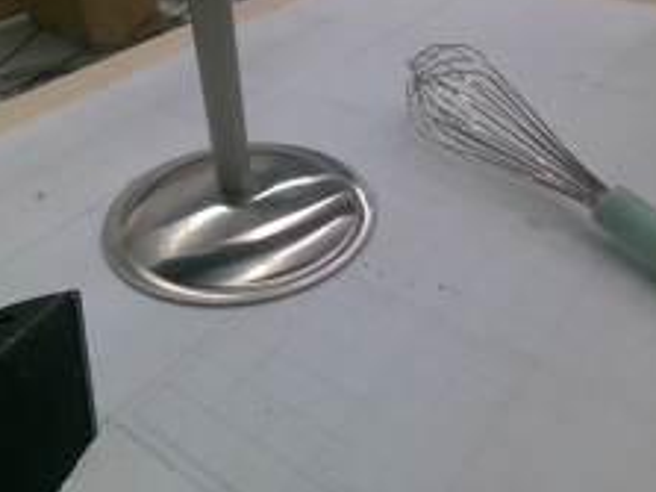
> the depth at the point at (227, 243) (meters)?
0.33
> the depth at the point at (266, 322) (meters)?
0.29
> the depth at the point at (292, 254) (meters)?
0.32
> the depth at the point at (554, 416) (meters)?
0.25
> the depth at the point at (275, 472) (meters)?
0.23
